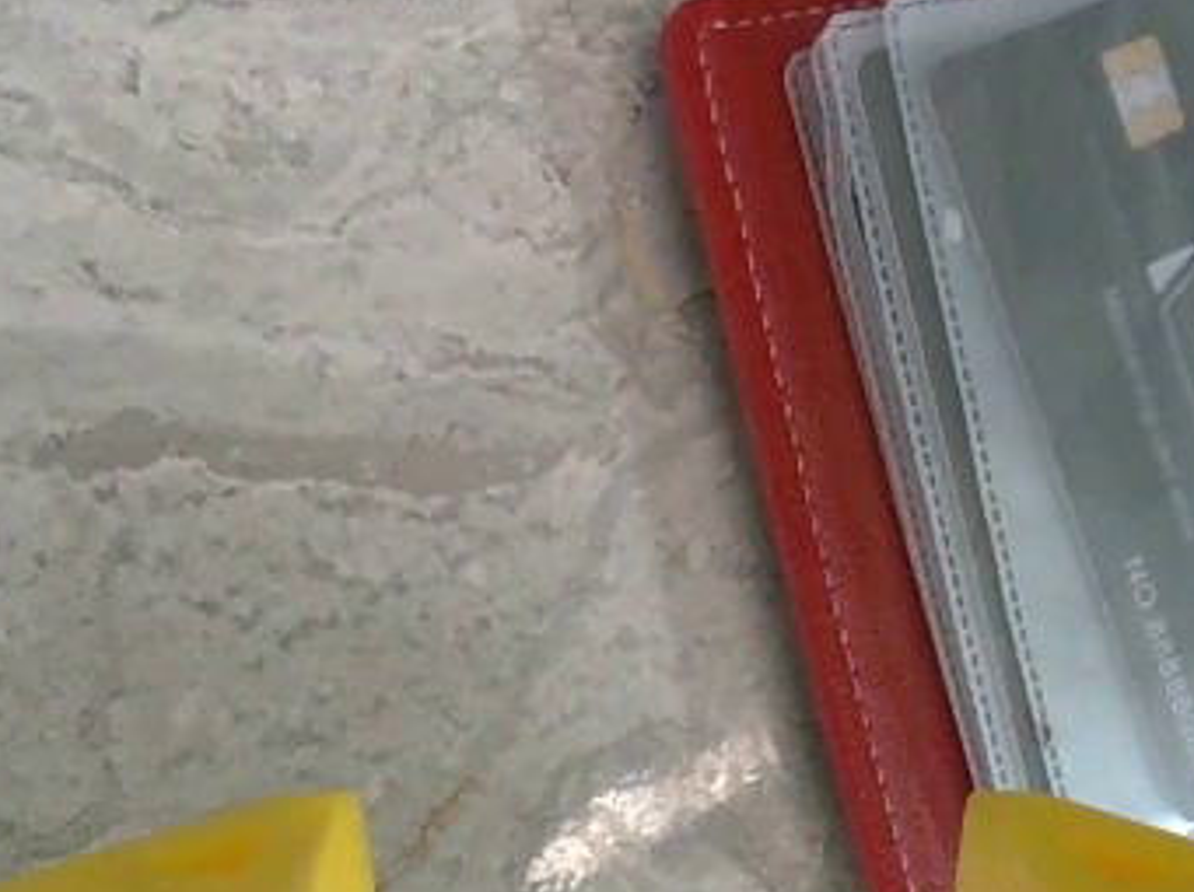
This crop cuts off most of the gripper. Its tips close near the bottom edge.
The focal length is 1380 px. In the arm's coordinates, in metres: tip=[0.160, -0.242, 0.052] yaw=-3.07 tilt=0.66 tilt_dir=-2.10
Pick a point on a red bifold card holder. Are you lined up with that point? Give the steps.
Red bifold card holder: pixel (1034, 236)
Where the gripper would land if it went straight down: (488, 753)
Offset right in the picture ≈ 0.054 m
Offset up in the picture ≈ 0.050 m
Picture right, in the arm's axes = (cos(yaw), sin(yaw)) = (cos(-3.07), sin(-3.07)) = (-0.997, -0.072)
Picture up, in the arm's axes = (-sin(yaw), cos(yaw)) = (0.072, -0.997)
Move = offset right * picture right + offset up * picture up = 0.054 * (-0.997, -0.072) + 0.050 * (0.072, -0.997) = (-0.050, -0.054) m
Goal = tip + move = (0.160, -0.242) + (-0.050, -0.054) = (0.110, -0.296) m
Distance to move = sqrt((-0.050)^2 + (-0.054)^2) = 0.074 m
Lined up (within 0.02 m)? 0.074 >= 0.02, so no
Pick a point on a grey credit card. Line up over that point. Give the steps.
Grey credit card: pixel (1129, 141)
Where the gripper would land if it went straight down: (488, 753)
Offset right in the picture ≈ 0.067 m
Offset up in the picture ≈ 0.061 m
Picture right, in the arm's axes = (cos(yaw), sin(yaw)) = (cos(-3.07), sin(-3.07)) = (-0.997, -0.072)
Picture up, in the arm's axes = (-sin(yaw), cos(yaw)) = (0.072, -0.997)
Move = offset right * picture right + offset up * picture up = 0.067 * (-0.997, -0.072) + 0.061 * (0.072, -0.997) = (-0.062, -0.066) m
Goal = tip + move = (0.160, -0.242) + (-0.062, -0.066) = (0.098, -0.308) m
Distance to move = sqrt((-0.062)^2 + (-0.066)^2) = 0.091 m
Lined up already (within 0.02 m)? 0.091 >= 0.02, so no
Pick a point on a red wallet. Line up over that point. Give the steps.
Red wallet: pixel (863, 631)
Where the gripper would land if it went straight down: (488, 753)
Offset right in the picture ≈ 0.037 m
Offset up in the picture ≈ 0.010 m
Picture right, in the arm's axes = (cos(yaw), sin(yaw)) = (cos(-3.07), sin(-3.07)) = (-0.997, -0.072)
Picture up, in the arm's axes = (-sin(yaw), cos(yaw)) = (0.072, -0.997)
Move = offset right * picture right + offset up * picture up = 0.037 * (-0.997, -0.072) + 0.010 * (0.072, -0.997) = (-0.036, -0.013) m
Goal = tip + move = (0.160, -0.242) + (-0.036, -0.013) = (0.124, -0.255) m
Distance to move = sqrt((-0.036)^2 + (-0.013)^2) = 0.038 m
Lined up already (within 0.02 m)? 0.038 >= 0.02, so no
